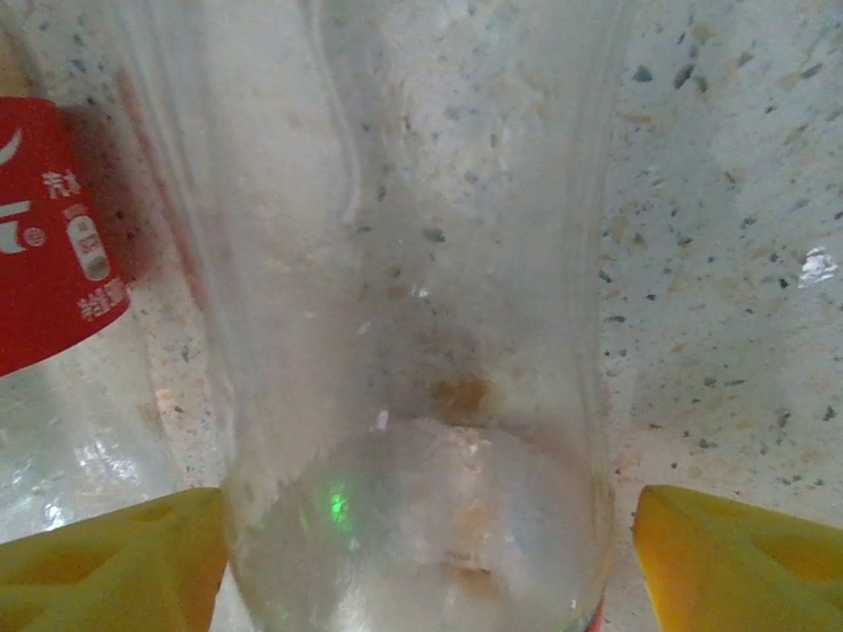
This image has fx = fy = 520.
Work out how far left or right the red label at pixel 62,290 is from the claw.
Left: 0.071 m.
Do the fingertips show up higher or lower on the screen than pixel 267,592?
Higher.
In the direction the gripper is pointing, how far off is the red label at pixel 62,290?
0.022 m.
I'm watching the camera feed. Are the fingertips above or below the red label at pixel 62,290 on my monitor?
Below.
